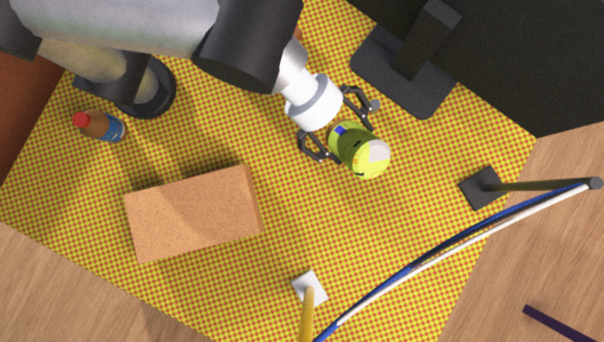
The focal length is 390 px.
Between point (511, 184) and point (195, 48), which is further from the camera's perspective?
point (511, 184)

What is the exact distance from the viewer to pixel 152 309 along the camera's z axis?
1691 millimetres

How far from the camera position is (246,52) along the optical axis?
0.437m

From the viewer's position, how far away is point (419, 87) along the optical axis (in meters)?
0.848

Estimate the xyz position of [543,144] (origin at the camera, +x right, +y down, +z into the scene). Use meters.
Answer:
(1.036, -0.114, 1.663)

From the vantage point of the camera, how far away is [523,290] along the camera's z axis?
162.9 centimetres

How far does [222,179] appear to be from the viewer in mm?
791

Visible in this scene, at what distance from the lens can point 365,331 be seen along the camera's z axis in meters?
0.830

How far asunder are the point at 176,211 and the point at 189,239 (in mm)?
60

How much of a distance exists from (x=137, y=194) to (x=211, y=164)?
0.164m

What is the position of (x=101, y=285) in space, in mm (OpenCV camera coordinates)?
(-882, 503, 1707)

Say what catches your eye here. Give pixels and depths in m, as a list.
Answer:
- box (194, 213): 0.789 m
- jar (357, 148): 0.572 m
- monitor (489, 57): 0.627 m
- bottle (100, 126): 0.782 m

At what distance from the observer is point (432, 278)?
2.726ft

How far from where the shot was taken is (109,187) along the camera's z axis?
0.874m

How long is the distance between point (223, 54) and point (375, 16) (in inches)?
17.22

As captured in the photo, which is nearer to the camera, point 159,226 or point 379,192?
point 159,226

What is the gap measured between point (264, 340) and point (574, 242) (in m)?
1.462

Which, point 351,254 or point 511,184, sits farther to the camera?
point 351,254
